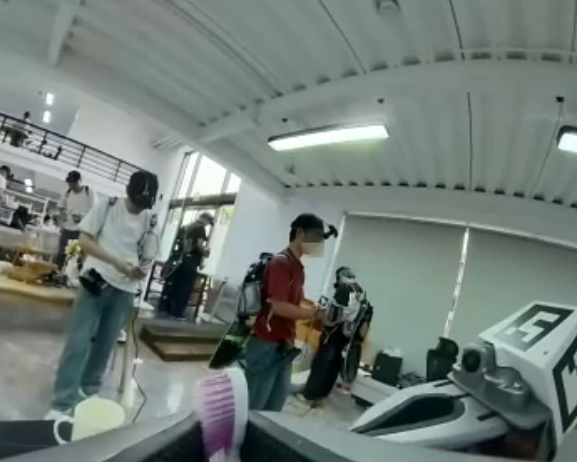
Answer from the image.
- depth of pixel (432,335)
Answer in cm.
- It's roughly 307.4 cm from the lens.
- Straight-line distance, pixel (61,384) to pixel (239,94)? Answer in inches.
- Close to 116.1 in.
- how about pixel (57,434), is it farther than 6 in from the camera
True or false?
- True
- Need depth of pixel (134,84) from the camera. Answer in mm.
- Roughly 2422 mm from the viewpoint.
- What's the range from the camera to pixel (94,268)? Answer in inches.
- Looks like 45.9 in.
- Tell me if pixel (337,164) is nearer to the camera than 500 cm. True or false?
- True
